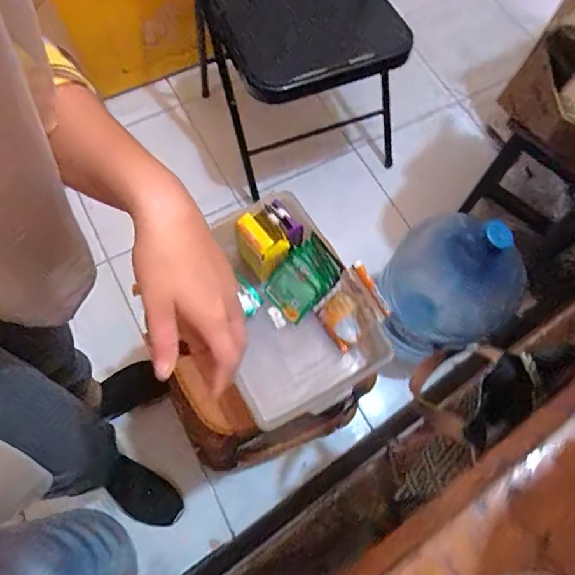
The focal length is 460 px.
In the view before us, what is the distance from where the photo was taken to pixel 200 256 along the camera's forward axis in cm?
31.0

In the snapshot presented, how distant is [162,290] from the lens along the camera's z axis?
30.9 centimetres

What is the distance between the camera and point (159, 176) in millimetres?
310

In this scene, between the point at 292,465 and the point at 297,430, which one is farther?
the point at 292,465

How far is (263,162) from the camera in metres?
1.528

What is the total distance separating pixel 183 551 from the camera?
1013 millimetres

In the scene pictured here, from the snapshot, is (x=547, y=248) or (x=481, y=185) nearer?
(x=547, y=248)

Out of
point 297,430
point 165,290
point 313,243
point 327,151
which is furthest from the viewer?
point 327,151

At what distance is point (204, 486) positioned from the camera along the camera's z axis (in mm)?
1094

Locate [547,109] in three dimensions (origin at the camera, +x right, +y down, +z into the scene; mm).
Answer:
(415, -284, 739)

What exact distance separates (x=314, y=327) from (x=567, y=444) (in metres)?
0.409

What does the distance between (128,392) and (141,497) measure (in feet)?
0.782

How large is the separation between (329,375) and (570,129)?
551 millimetres

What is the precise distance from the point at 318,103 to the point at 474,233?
32.59 inches

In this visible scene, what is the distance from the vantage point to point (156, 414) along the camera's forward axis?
45.24 inches

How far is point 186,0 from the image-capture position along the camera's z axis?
1141 mm

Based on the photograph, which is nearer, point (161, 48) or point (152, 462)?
point (152, 462)

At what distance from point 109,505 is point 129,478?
6.5 centimetres

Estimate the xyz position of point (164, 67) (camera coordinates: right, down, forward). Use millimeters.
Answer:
(-346, -619, 1301)

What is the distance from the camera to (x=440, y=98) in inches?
60.29

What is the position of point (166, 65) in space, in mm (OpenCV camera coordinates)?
(-338, -621, 1297)

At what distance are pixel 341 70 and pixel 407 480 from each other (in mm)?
822

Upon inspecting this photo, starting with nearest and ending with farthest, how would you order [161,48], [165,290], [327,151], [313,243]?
1. [165,290]
2. [313,243]
3. [161,48]
4. [327,151]
